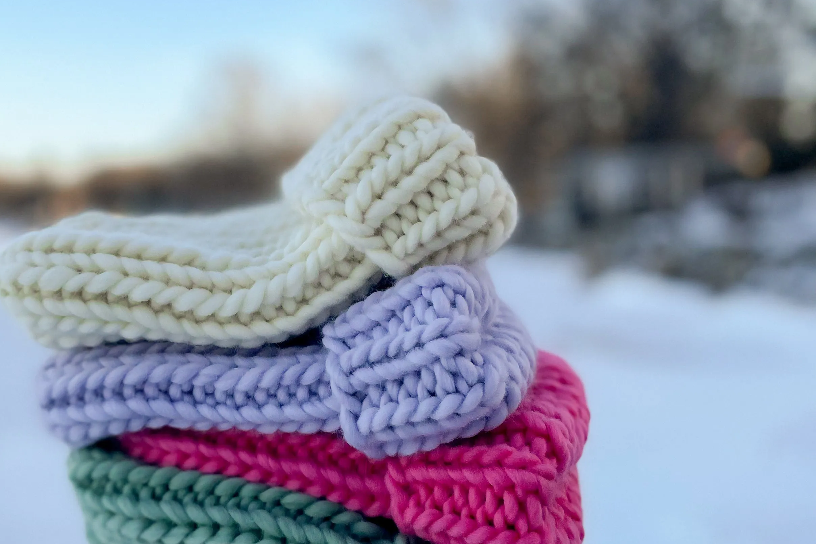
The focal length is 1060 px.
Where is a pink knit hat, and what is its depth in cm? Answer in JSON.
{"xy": [434, 486], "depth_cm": 45.4}
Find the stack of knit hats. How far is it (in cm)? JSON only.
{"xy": [329, 404], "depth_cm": 46.9}
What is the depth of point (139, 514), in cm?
51.9
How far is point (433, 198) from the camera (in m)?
0.454
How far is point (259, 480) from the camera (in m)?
0.507
